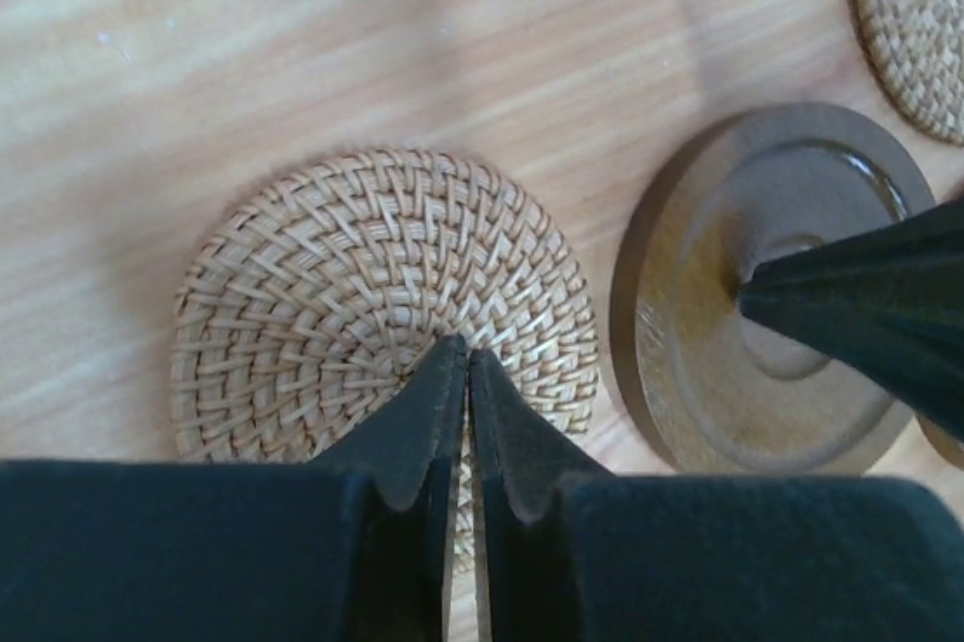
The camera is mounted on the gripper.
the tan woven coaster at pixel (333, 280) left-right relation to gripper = Left.
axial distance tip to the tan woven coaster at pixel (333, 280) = 0.5 cm.
